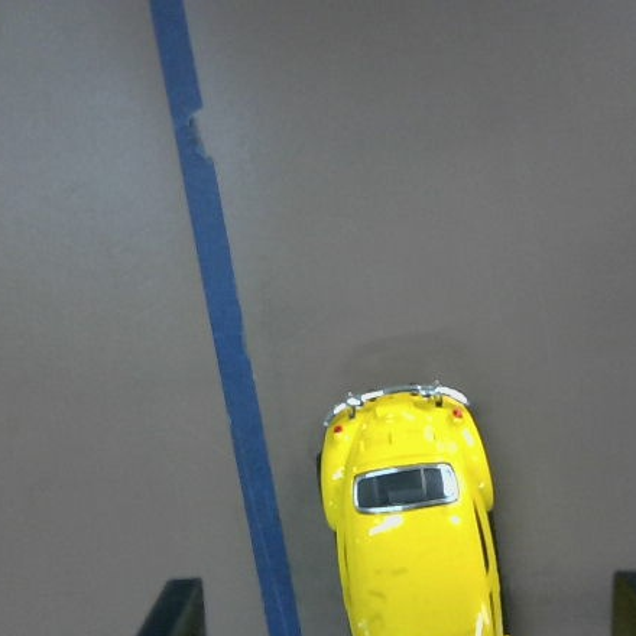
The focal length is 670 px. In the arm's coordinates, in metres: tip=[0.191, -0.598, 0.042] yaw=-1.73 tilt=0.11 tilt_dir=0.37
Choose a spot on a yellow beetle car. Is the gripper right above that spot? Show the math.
Yellow beetle car: pixel (404, 469)
Where the gripper would land: (403, 578)
Error right in the picture ≈ 0.001 m
Error up in the picture ≈ 0.026 m
Picture right, in the arm's axes = (cos(yaw), sin(yaw)) = (cos(-1.73), sin(-1.73)) = (-0.159, -0.987)
Picture up, in the arm's axes = (-sin(yaw), cos(yaw)) = (0.987, -0.159)
Move = error right × picture right + error up × picture up = 0.001 × (-0.159, -0.987) + 0.026 × (0.987, -0.159) = (0.026, -0.005) m
Goal = tip + move = (0.191, -0.598) + (0.026, -0.005) = (0.217, -0.603) m
Distance to move = √(0.026² + (-0.005)²) = 0.026 m
Lined up (within 0.02 m)? 0.026 ≥ 0.02, so no
